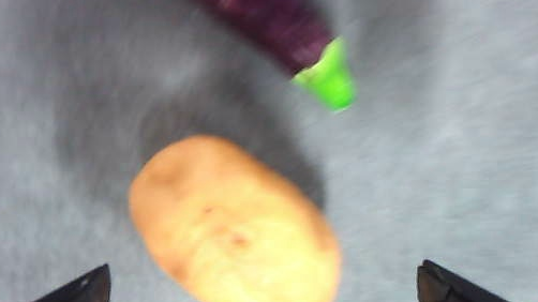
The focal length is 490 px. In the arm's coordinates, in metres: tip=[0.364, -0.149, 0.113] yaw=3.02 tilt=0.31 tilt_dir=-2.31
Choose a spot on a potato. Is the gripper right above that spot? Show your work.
Potato: at (225, 225)
Going straight down, the gripper lands at: (241, 239)
Gap right in the image ≈ -0.006 m
Gap up in the image ≈ 0.005 m
Image right, in the arm's axes = (cos(yaw), sin(yaw)) = (cos(3.02), sin(3.02)) = (-0.993, 0.121)
Image up, in the arm's axes = (-sin(yaw), cos(yaw)) = (-0.121, -0.993)
Move = gap right × image right + gap up × image up = -0.006 × (-0.993, 0.121) + 0.005 × (-0.121, -0.993) = (0.005, -0.006) m
New position = tip + move = (0.364, -0.149) + (0.005, -0.006) = (0.369, -0.155) m
Distance to move = √(0.005² + (-0.006)²) = 0.008 m
Lined up (within 0.02 m)? 0.008 < 0.02, so yes
